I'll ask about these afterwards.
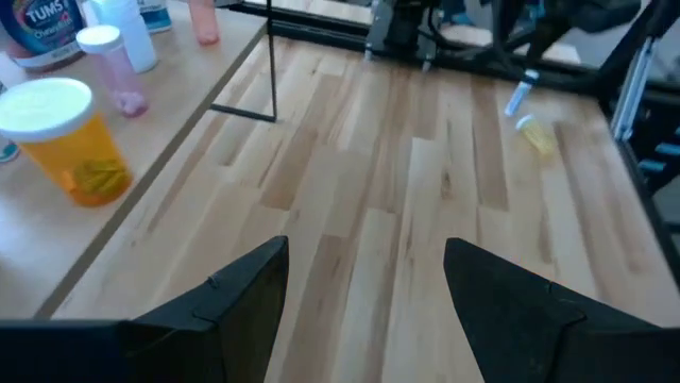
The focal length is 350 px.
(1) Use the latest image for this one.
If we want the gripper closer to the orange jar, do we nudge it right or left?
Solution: left
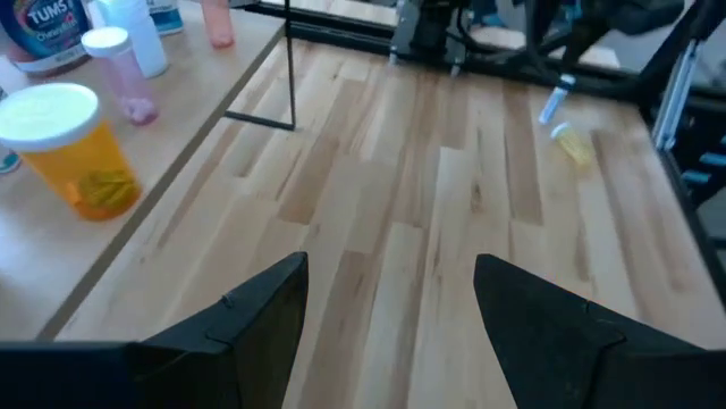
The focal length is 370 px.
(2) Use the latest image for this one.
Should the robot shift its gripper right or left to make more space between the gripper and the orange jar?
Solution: right
